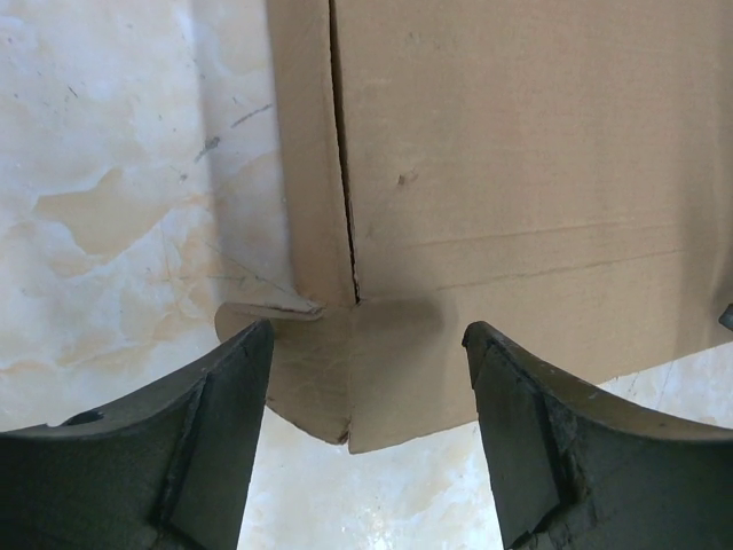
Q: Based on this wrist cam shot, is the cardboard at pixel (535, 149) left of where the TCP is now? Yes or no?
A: No.
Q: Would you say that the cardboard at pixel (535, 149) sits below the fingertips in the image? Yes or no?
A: No.
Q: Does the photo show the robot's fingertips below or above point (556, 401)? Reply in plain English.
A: In the photo, the robot's fingertips are above point (556, 401).
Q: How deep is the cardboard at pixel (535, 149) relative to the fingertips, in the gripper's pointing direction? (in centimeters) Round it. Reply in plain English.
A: The approach-axis offset between the TCP and the cardboard at pixel (535, 149) is 6 centimeters.
